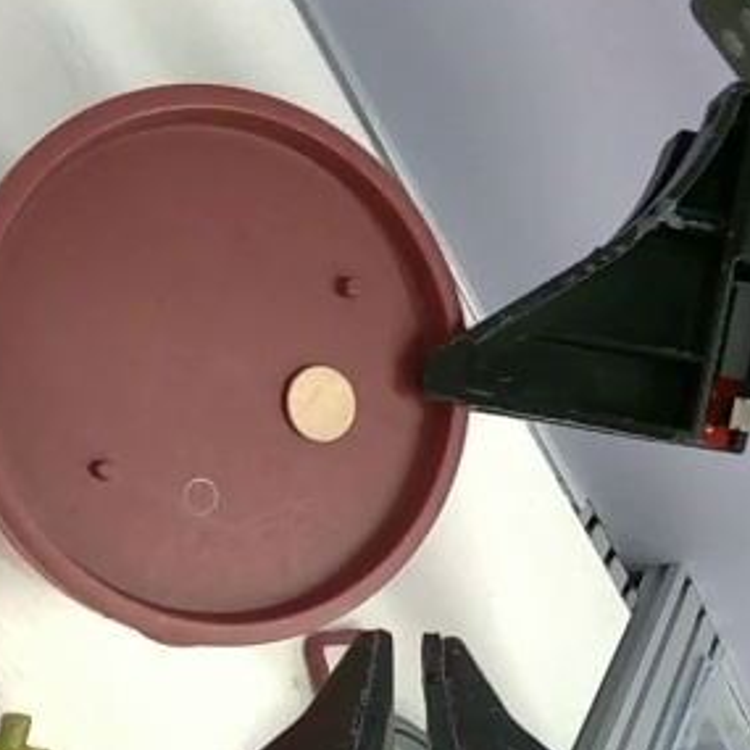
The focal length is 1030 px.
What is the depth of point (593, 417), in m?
0.301
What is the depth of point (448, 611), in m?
0.536
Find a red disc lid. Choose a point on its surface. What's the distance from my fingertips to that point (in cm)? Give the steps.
Where the fingertips would meet: pixel (414, 656), depth ≈ 14.9 cm
Red disc lid: pixel (193, 248), depth ≈ 25.9 cm
Ahead = object depth - fingertip depth = 25.9 - 14.9 = 11.0 cm
Right of the fingertips ≈ -5.7 cm
Down from the fingertips ≈ -8.9 cm
Total distance = √(ahead² + right² + down²) = √(11.0² + (-5.7)² + (-8.9)²) = 15.3 cm
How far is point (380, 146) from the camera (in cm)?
58.6
